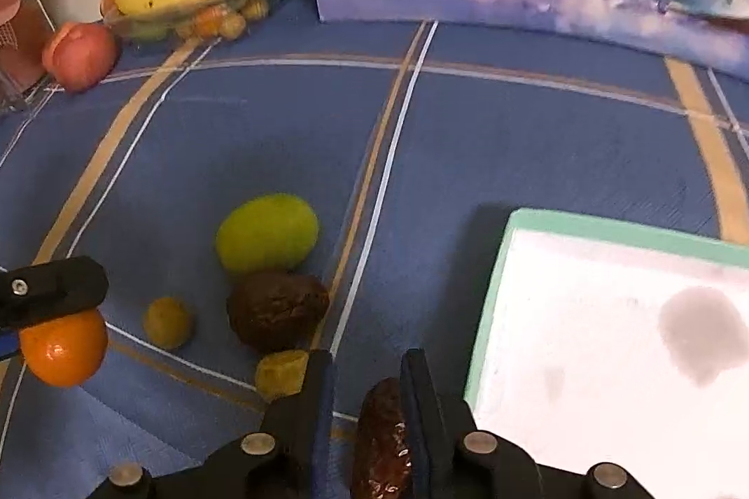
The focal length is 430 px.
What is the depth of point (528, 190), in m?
0.210
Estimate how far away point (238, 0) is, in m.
0.317
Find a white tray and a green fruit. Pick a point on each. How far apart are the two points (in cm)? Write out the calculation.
White tray: pixel (705, 385), depth: about 14.3 cm
Green fruit: pixel (273, 230), depth: about 19.1 cm
Offset across the image: about 21.0 cm
Depth offset = 19.1 - 14.3 = 4.8 cm
Distance = sqrt(offset across the image^2 + depth offset^2) = sqrt(21.0^2 + 4.8^2) = 21.5 cm
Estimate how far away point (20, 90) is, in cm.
38.5
